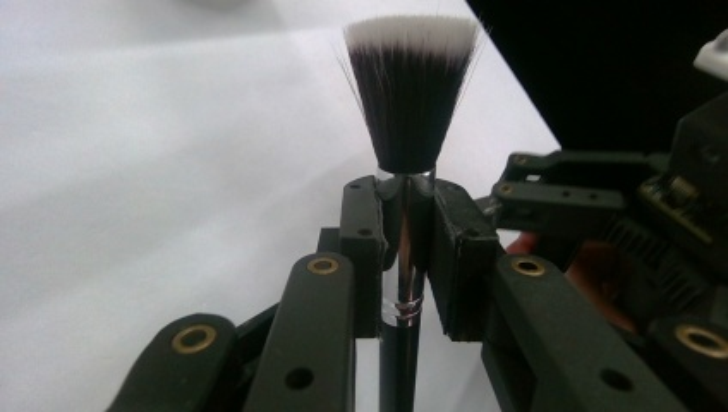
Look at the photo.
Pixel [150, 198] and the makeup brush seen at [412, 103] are 11 cm apart.
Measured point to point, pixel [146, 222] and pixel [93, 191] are 2 cm apart.
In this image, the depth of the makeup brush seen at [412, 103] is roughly 8 cm.
